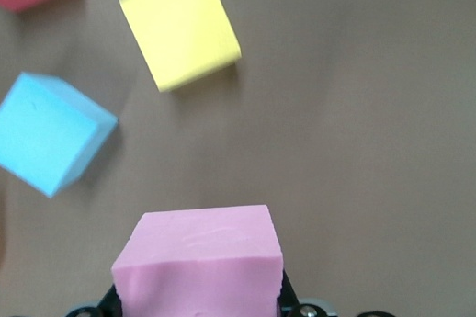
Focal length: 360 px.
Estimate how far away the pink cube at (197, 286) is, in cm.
12.5
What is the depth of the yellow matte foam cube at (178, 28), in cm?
23.1
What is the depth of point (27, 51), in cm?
28.5
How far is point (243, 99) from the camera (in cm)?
29.9
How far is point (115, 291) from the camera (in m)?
0.129
